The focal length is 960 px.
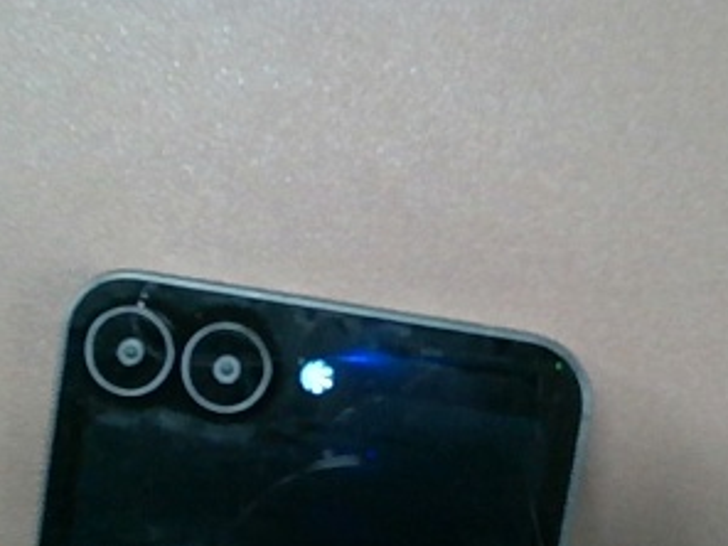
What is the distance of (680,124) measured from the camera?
140mm

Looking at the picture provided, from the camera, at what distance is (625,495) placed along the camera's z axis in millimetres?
138

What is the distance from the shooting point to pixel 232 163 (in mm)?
143

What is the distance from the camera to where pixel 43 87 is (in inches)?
5.72

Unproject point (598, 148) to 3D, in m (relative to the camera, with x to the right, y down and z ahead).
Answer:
(0.034, -0.018, 0.141)

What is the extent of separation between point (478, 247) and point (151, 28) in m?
0.058

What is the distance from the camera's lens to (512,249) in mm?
141

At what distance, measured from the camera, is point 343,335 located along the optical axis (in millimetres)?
134

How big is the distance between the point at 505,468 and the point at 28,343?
74 millimetres

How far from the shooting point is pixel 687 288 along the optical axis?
139 mm

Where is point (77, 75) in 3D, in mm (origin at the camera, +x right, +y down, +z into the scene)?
(-43, -29, 145)

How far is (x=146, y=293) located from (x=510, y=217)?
53 millimetres

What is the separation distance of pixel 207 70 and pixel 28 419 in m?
0.059

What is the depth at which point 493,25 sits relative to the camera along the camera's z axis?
14.2cm

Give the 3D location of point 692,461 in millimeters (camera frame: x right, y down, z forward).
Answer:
(48, 28, 138)

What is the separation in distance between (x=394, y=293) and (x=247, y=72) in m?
0.039

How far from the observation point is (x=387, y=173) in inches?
5.60

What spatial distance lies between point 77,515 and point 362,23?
0.269 feet
